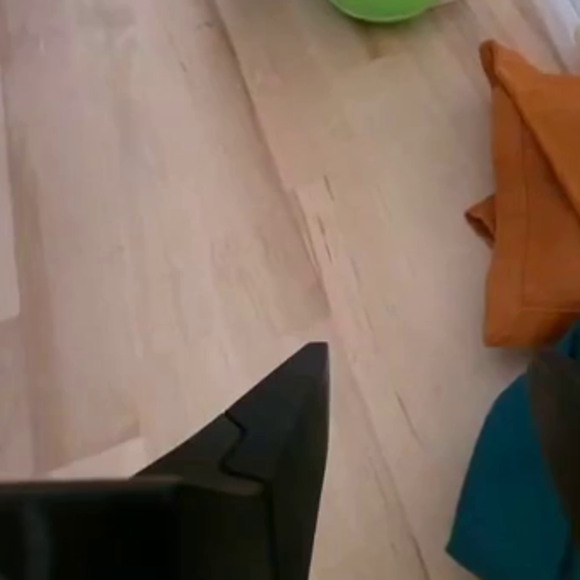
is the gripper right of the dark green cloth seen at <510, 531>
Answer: Nope
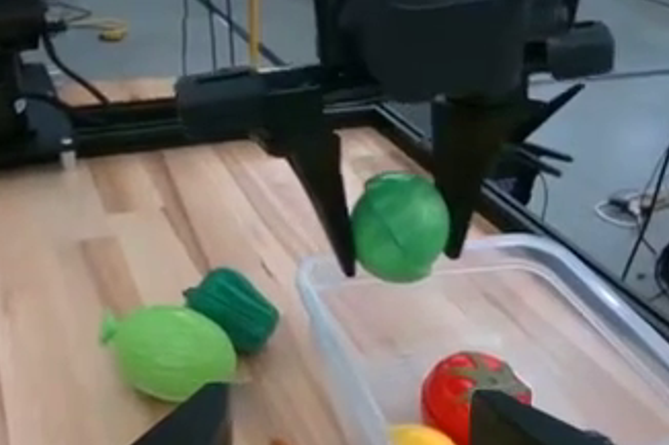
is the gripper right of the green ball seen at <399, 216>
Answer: Nope
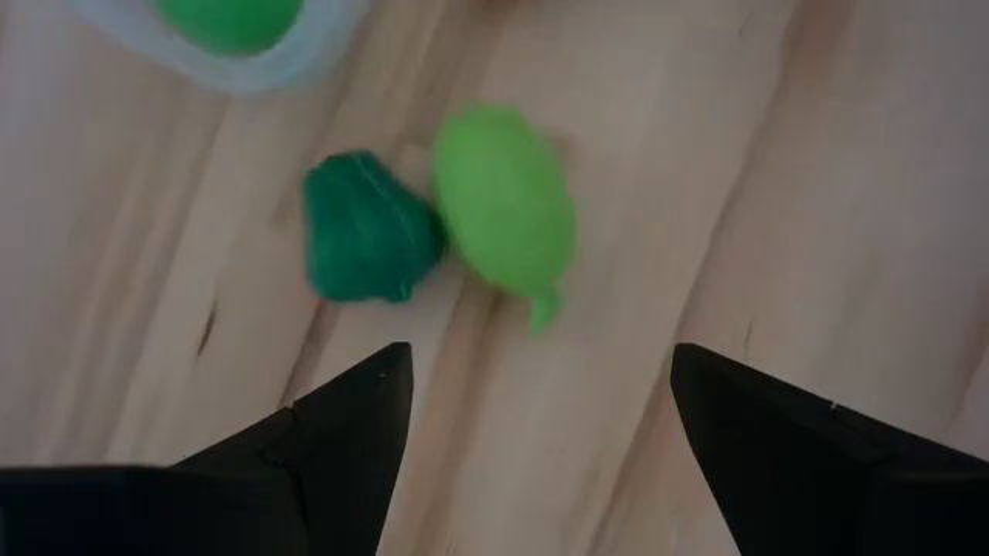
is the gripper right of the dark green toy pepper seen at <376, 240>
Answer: Yep
